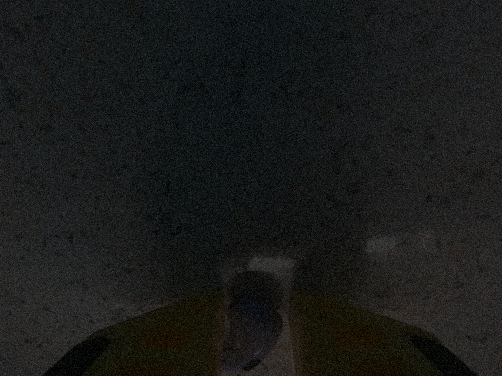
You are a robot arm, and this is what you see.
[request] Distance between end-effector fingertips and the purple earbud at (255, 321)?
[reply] 8mm away.
